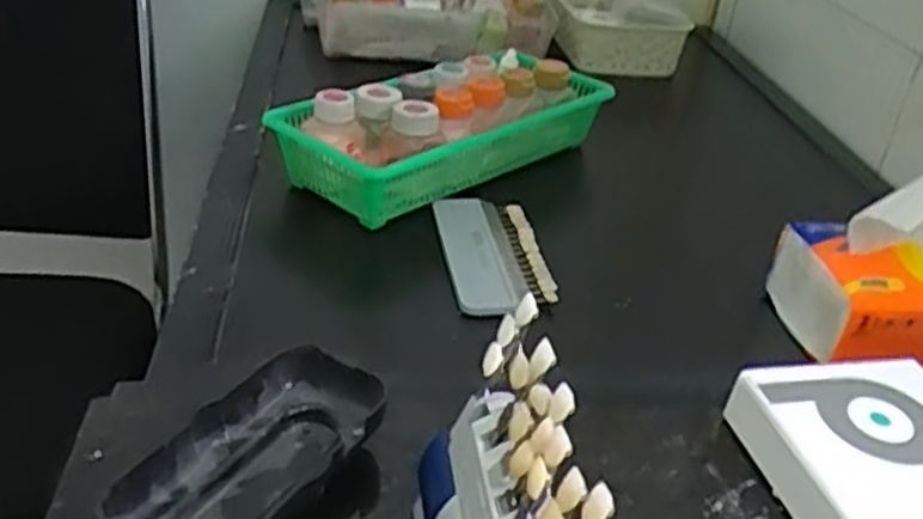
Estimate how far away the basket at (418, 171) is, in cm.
72.3
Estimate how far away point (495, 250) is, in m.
0.609
